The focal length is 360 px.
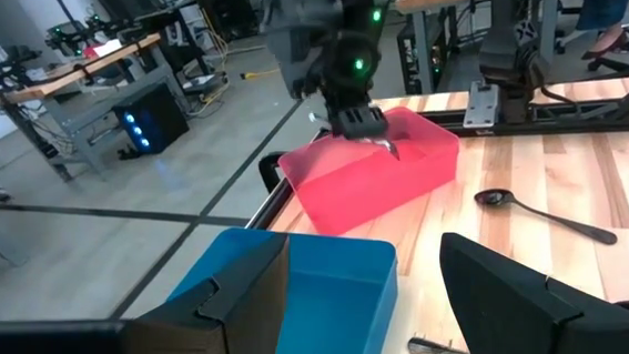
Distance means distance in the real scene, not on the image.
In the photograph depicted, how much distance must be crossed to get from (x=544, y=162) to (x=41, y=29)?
17.179ft

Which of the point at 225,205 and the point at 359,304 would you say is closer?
the point at 359,304

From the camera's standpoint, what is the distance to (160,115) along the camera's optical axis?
332.9 centimetres

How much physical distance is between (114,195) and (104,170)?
640 mm

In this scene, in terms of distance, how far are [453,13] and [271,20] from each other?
2.798 metres

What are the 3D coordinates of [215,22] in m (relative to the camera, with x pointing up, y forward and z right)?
(2.120, 5.053, -1.351)

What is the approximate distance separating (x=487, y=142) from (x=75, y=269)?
2.424 m

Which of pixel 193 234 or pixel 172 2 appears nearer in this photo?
pixel 193 234

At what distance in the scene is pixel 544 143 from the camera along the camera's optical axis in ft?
1.833

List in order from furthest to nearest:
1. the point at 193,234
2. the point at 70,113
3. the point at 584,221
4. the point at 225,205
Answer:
the point at 70,113
the point at 225,205
the point at 193,234
the point at 584,221

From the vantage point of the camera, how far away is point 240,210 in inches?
85.69

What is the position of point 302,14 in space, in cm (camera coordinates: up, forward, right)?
(15.0, 33.8, -1.1)

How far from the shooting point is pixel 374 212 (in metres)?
0.530

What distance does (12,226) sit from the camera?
2931 mm

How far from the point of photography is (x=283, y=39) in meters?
0.369

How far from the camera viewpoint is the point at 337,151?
2.215 feet

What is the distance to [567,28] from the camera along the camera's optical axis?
8.498ft

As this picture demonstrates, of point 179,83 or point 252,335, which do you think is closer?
point 252,335

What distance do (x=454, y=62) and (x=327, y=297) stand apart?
2.761m

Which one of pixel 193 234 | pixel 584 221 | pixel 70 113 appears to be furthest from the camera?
pixel 70 113

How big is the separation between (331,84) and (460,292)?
0.366 meters

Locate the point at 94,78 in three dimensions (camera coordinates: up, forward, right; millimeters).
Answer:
(949, 3565, -2109)

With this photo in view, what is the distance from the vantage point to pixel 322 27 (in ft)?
1.162
